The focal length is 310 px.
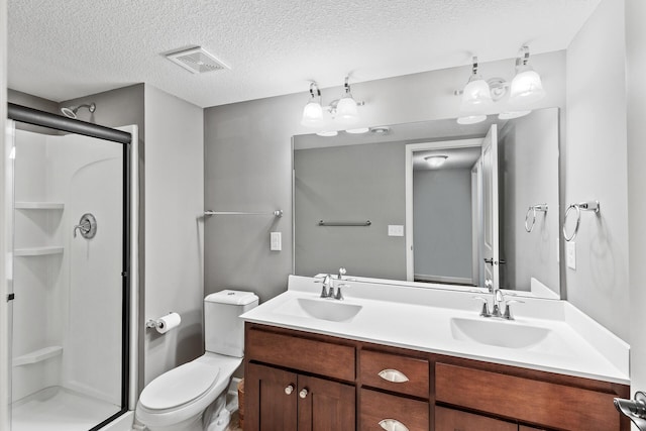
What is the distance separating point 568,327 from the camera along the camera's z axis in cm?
150

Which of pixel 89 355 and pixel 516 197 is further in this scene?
pixel 89 355

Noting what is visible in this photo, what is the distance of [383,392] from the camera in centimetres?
136

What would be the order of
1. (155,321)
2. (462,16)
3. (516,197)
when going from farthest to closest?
(155,321), (516,197), (462,16)

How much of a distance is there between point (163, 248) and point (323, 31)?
1.75 metres

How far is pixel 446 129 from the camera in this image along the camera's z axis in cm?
184

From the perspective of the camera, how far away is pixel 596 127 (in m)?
1.31

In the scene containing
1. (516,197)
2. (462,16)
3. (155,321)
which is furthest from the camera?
(155,321)

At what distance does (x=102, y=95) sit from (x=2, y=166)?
235 centimetres

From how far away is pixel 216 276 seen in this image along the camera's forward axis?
8.23ft

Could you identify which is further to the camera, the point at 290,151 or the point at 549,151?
the point at 290,151

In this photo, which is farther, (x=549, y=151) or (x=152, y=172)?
(x=152, y=172)

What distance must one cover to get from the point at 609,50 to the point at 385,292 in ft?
5.03

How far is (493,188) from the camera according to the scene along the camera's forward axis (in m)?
1.73

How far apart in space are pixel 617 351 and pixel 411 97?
5.14 feet

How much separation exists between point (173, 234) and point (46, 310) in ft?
3.60

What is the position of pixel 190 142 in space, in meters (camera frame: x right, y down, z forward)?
(-1.05, -0.57, 2.44)

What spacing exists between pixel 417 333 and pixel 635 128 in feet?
3.54

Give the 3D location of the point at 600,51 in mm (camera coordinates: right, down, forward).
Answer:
(1139, -672, 1271)

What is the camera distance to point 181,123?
2359mm

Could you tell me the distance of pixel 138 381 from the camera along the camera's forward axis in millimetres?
2084

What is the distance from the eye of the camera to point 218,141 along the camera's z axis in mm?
2504

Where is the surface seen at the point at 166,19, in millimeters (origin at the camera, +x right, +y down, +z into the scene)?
(-723, -902, 1425)
